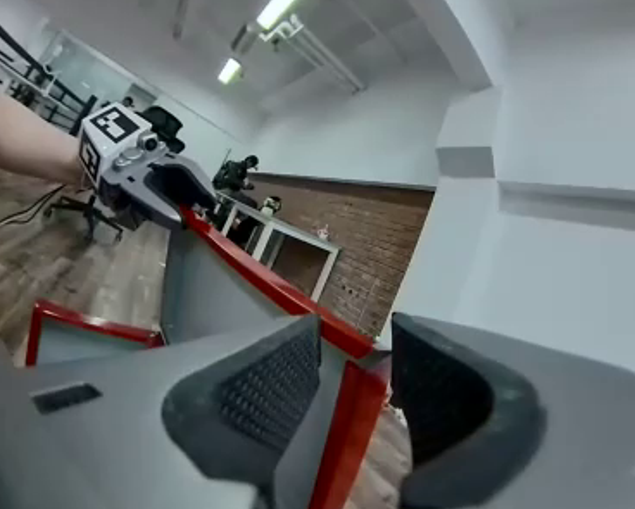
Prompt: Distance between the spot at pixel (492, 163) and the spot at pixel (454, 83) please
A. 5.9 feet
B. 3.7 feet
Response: B.

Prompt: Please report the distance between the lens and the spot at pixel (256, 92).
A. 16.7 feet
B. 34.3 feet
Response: A.

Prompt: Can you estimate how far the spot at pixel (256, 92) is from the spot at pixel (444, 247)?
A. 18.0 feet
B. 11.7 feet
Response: A.

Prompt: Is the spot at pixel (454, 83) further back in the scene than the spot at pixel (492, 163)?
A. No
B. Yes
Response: B.

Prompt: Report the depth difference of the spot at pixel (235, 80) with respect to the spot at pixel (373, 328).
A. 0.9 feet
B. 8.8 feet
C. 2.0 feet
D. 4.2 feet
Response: B.

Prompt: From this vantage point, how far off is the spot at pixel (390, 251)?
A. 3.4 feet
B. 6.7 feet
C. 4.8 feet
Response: B.

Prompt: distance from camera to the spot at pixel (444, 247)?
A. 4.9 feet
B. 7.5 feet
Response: A.

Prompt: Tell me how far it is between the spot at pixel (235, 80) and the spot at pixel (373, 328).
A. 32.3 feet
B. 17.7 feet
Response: B.

